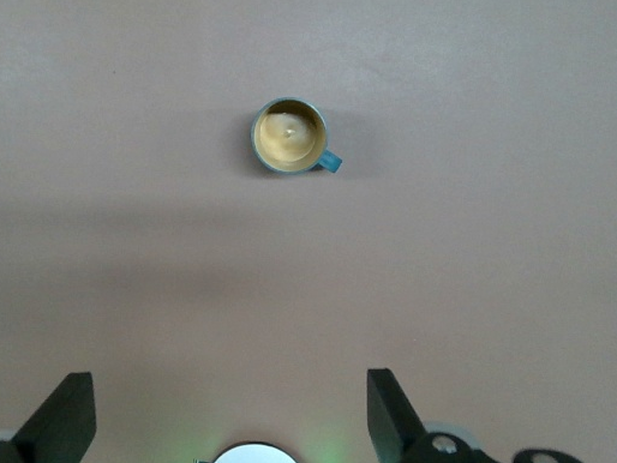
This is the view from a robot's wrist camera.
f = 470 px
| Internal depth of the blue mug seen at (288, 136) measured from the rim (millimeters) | 38 |
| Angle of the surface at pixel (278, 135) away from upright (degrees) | 84 |
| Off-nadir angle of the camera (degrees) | 14 |
